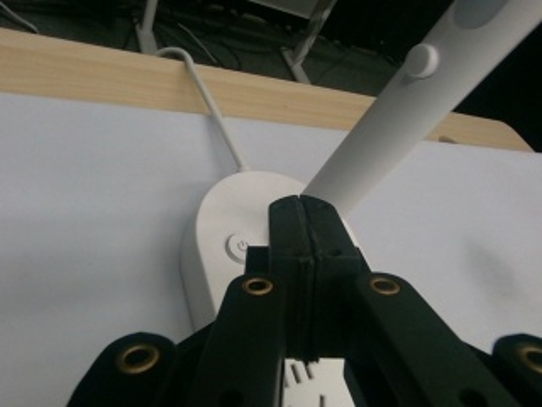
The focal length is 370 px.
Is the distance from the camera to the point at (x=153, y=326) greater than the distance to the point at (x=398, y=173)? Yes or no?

No.

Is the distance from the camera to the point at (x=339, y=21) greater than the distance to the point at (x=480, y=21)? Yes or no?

Yes.

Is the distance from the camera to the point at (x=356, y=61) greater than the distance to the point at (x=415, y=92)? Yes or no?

Yes.

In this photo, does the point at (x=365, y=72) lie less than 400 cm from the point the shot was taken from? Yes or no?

Yes.

